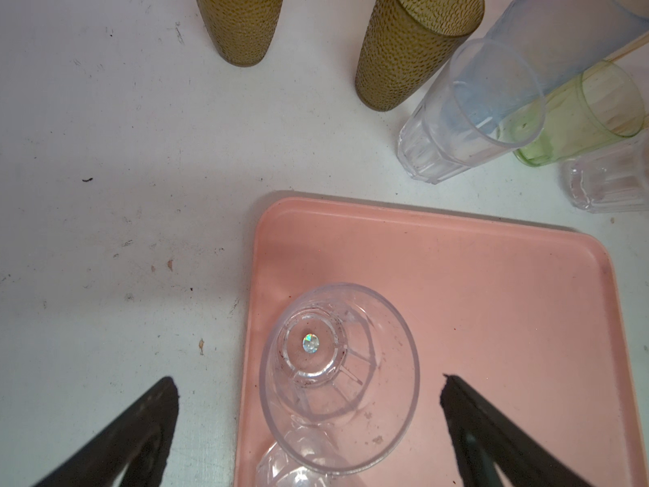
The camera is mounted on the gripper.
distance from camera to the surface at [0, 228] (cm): 18.1
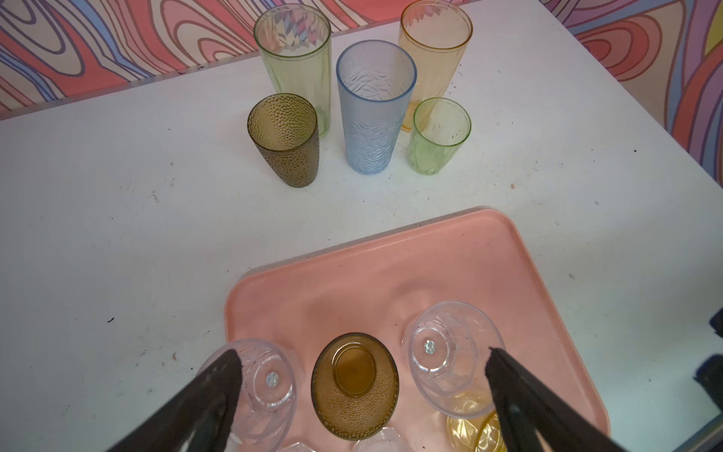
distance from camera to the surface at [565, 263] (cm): 34.2
